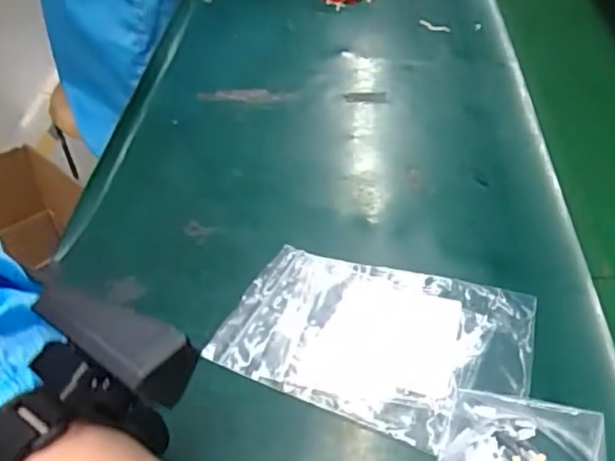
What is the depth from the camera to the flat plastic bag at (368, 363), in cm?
36.2
